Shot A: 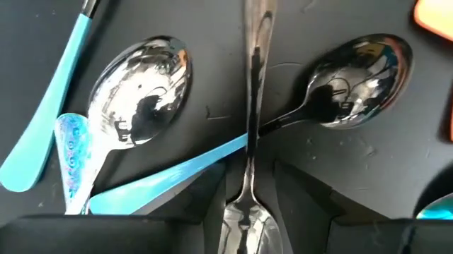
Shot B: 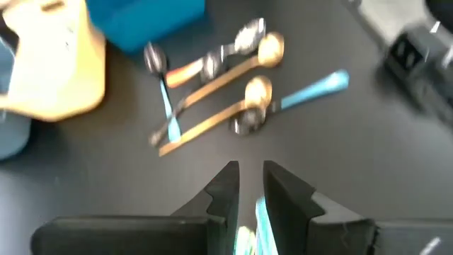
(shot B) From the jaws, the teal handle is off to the right as seen in the photo.
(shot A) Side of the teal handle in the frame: left.
